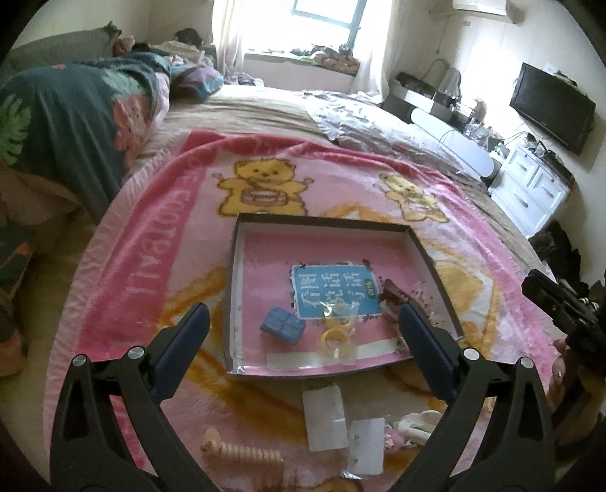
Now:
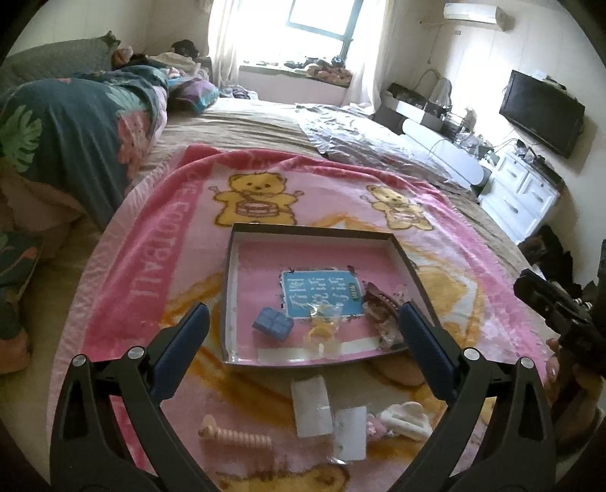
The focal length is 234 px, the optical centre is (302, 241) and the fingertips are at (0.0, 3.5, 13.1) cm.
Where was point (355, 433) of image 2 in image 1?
[371, 446]
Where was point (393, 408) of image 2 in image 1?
[411, 418]
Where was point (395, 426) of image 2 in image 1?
[413, 437]
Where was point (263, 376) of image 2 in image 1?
[271, 384]
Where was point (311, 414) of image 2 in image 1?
[325, 427]
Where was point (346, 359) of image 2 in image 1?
[363, 365]
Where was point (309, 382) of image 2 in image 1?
[323, 391]
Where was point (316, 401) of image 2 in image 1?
[330, 412]
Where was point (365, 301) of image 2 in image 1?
[383, 299]
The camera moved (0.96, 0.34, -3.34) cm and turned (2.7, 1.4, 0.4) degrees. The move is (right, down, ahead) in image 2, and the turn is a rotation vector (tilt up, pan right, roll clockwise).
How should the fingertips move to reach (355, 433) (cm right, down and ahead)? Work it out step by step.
Same point in image 1: (371, 446)
Lens distortion: too large to triangulate
Depth: about 17.2 cm
Right of the camera: about 5.3 cm
Down from the camera: about 19.5 cm
From the fingertips = (right, down, depth) - fingertips = (5.3, 19.5, 17.2) - (0.0, 3.5, 13.1) = (5.3, 16.0, 4.1) cm
Would closing now pinch that exact spot? no
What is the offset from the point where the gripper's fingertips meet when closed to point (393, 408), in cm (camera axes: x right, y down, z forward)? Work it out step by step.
Same point in image 1: (411, 418)
Lens distortion: too large to triangulate
Depth: about 20.3 cm
Right of the camera: about 10.5 cm
Down from the camera: about 19.4 cm
From the fingertips = (right, down, depth) - fingertips = (10.5, 19.4, 20.3) - (0.0, 3.5, 13.1) = (10.5, 15.9, 7.2) cm
Would closing now pinch that exact spot? no
